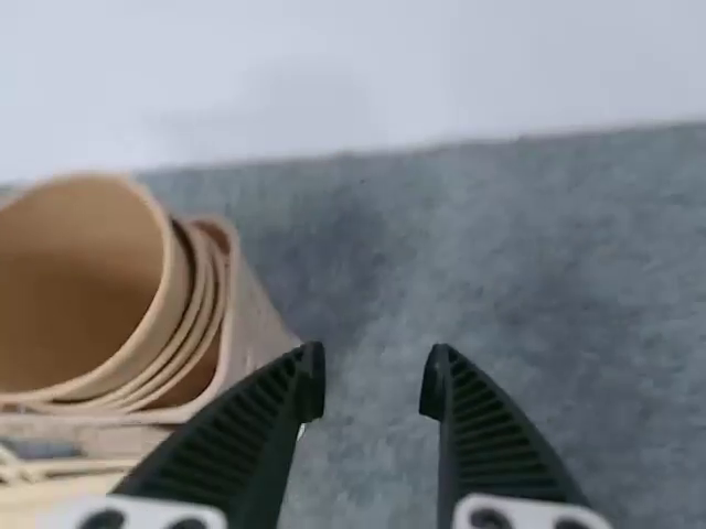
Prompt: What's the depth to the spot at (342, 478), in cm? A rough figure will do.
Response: About 29 cm.

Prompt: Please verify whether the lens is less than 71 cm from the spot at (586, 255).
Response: Yes

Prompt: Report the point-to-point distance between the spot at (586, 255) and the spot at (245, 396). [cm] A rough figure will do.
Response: My estimate is 29 cm.

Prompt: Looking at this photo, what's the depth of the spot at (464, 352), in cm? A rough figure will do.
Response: The camera is 32 cm from the spot at (464, 352).

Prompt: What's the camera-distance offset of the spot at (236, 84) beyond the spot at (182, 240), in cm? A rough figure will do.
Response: 18 cm, approximately.

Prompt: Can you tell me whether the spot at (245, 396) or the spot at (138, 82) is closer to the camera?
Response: Going with the spot at (245, 396).

